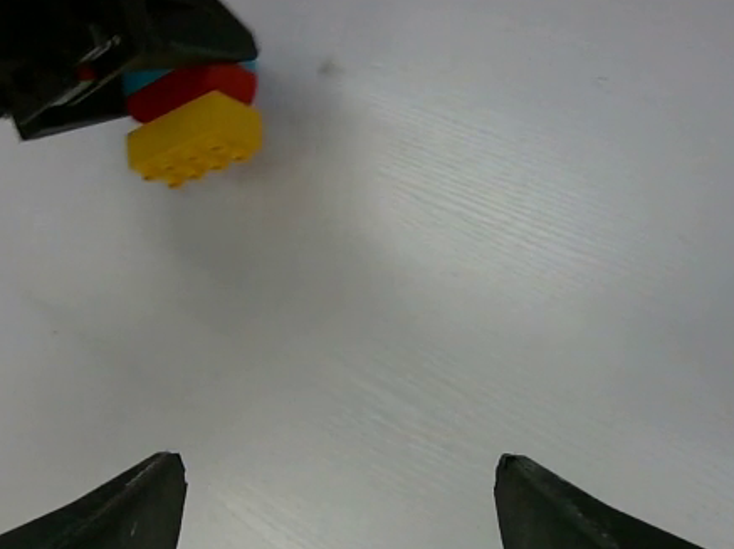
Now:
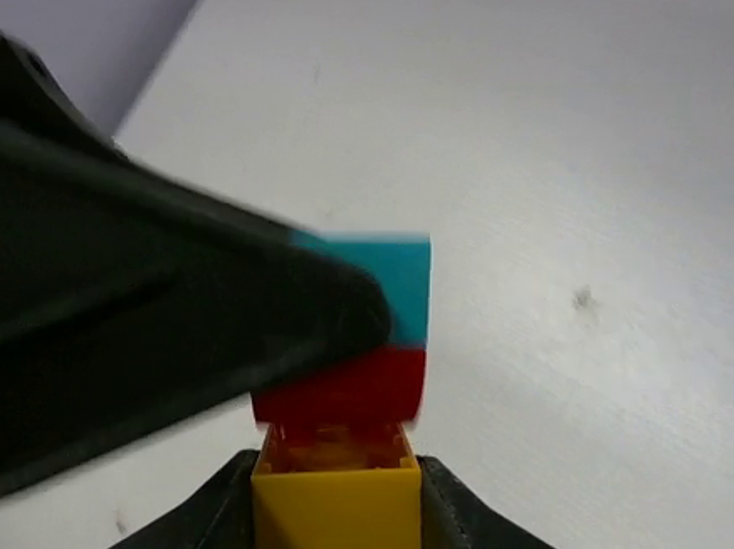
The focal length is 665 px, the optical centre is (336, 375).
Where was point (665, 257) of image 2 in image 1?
[400, 13]
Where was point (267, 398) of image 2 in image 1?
moved
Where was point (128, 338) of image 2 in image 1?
out of view
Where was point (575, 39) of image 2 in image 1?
out of view
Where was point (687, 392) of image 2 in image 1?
[424, 142]
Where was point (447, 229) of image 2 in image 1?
hidden
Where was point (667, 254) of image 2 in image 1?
[401, 9]
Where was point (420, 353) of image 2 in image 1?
moved
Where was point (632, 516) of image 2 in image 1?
[382, 268]
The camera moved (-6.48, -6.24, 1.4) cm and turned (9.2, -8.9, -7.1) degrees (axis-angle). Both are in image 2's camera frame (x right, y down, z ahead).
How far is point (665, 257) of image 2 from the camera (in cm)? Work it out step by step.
In image 1: (400, 13)
Lens distortion: small
Without the rotation = (400, 13) rotated by (-9.2, 8.9, 7.1) degrees = (535, 149)
Parallax in x = 535 - 665 = -130 px
Pixels from centre = 535 - 336 = 199 px
Depth = (focal length · move right - pixels from centre · move ahead) / parallax = (665 · (-6.48) - 199 · 1.4) / (-130) = (-4309.2 - 278.6) / (-130) = -4587.8 / (-130) = 35.3 cm
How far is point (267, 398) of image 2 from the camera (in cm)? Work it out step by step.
In image 1: it moved, so can't triangulate
Depth by eye ≈ 12.1 cm
